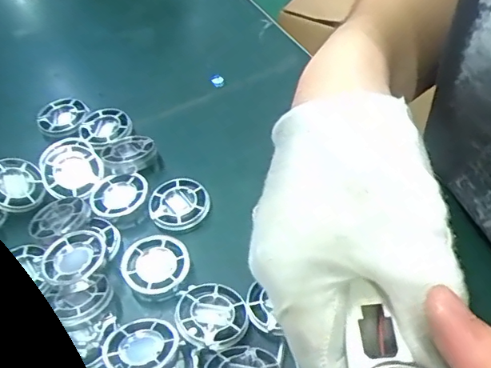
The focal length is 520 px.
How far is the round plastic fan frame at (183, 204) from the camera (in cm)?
34.0
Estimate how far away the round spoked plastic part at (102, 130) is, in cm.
39.4
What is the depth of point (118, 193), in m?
0.342
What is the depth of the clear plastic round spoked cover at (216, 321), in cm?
28.1
